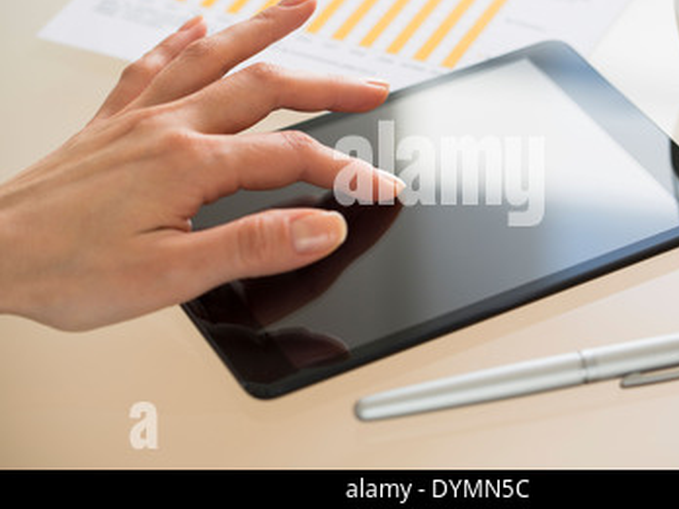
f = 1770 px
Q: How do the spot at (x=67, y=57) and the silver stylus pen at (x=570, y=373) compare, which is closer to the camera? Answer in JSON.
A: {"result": "silver stylus pen at (x=570, y=373)"}
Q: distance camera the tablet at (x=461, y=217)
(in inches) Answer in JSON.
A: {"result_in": 24.2}
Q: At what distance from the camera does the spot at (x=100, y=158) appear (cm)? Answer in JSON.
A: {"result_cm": 60.5}
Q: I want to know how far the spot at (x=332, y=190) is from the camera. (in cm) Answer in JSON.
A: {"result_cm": 62.2}
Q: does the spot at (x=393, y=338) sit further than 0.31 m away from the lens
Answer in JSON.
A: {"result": true}
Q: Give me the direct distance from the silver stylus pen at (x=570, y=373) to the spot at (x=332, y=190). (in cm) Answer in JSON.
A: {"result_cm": 11.3}
